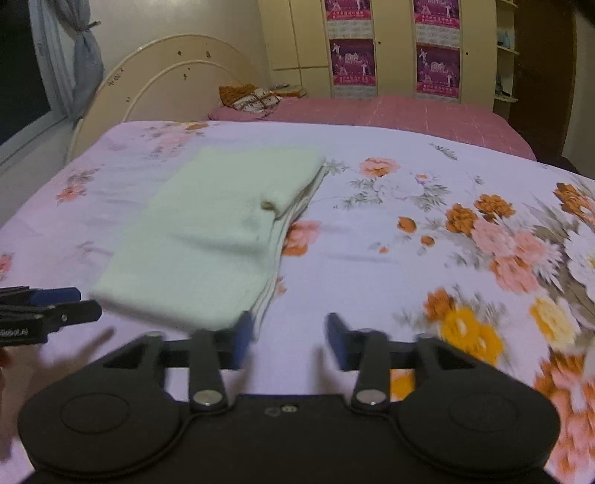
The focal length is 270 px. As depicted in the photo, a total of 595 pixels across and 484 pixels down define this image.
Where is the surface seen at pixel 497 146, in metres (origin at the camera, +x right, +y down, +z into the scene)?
(1.079, -0.565, 1.061)

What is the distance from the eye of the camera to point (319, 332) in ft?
0.701

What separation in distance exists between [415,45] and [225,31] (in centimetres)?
160.1

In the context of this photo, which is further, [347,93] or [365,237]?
[347,93]

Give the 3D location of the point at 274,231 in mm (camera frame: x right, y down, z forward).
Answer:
(-17, -25, 297)

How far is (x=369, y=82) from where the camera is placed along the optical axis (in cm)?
215.6

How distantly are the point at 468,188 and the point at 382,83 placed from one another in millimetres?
2414

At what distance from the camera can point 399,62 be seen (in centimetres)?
189.8

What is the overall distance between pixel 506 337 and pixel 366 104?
1904 millimetres

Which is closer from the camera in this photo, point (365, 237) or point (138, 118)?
point (365, 237)

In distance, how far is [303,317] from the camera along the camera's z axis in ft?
0.742

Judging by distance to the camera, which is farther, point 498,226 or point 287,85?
point 287,85

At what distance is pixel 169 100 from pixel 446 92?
2275 mm

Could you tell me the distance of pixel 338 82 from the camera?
2.263 m

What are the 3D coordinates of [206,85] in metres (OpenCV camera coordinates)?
(-0.568, -1.153, 1.584)

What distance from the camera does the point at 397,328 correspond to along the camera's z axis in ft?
0.665

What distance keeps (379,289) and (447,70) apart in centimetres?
259.9

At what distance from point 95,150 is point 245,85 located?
162.6 centimetres

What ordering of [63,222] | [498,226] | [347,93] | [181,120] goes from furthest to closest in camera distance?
[347,93] > [181,120] > [63,222] > [498,226]

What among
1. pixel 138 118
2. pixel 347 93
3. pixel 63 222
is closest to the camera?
pixel 63 222

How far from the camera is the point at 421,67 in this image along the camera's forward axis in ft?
6.051

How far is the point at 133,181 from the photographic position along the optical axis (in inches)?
19.14

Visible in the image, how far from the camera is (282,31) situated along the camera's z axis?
2.015 m
